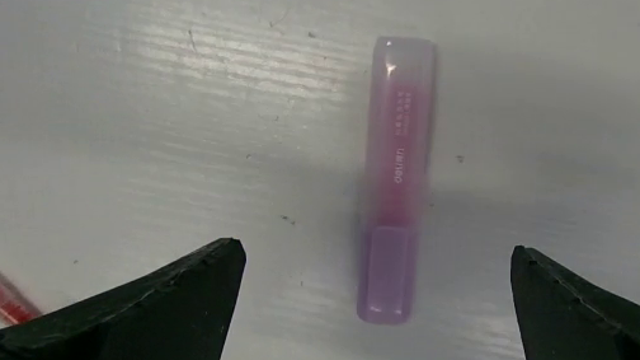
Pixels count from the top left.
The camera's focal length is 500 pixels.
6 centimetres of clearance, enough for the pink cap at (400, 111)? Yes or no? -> Yes.
